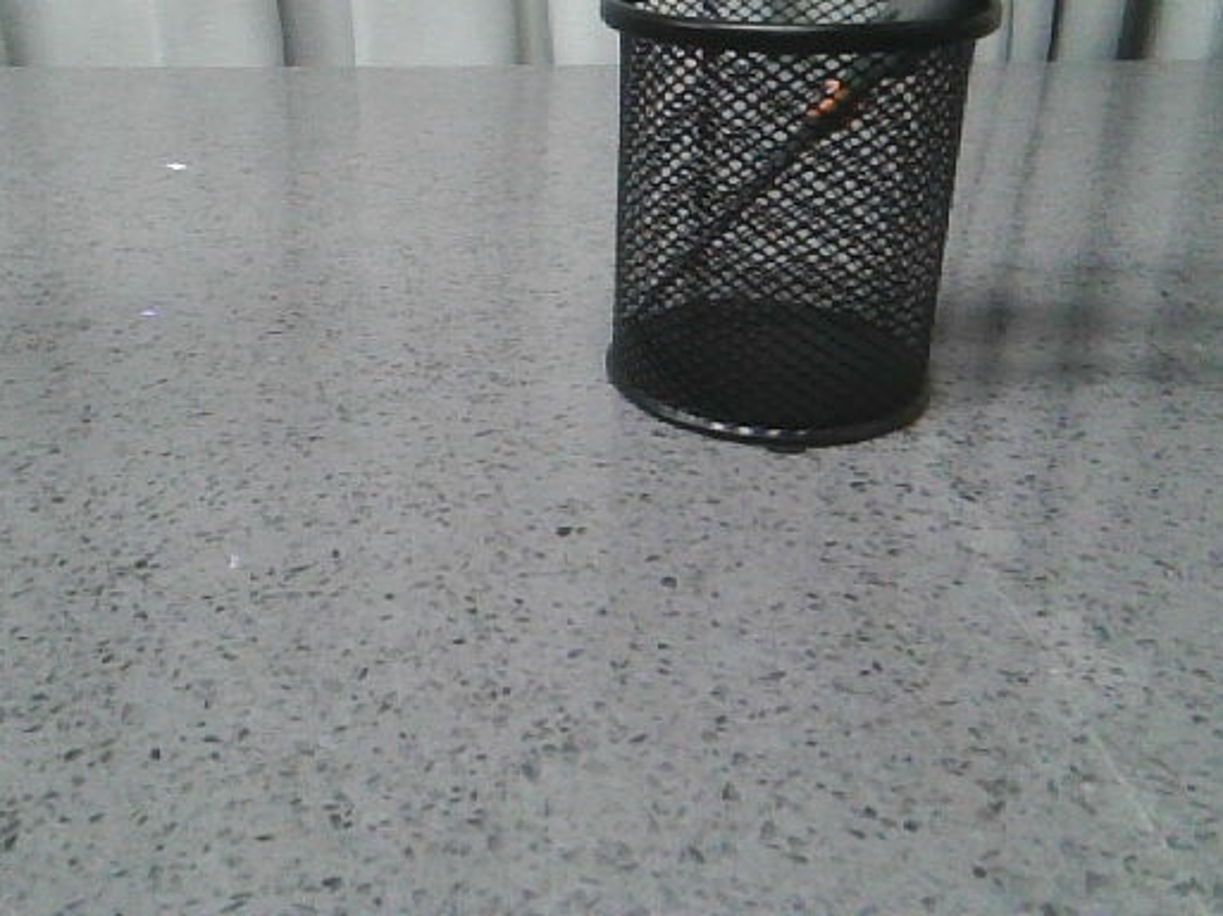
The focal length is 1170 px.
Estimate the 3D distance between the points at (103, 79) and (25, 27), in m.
0.055
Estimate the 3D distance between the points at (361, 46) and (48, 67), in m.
0.196
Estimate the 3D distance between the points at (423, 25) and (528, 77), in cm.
9.2
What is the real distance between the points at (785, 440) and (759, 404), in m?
0.011
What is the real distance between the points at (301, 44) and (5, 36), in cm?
17.3
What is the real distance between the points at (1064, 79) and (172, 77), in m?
0.525
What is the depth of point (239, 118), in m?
0.681
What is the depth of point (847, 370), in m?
0.264
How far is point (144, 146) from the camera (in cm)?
73.4
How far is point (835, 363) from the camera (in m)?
0.263
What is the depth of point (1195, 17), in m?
0.670
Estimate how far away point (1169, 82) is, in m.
0.683
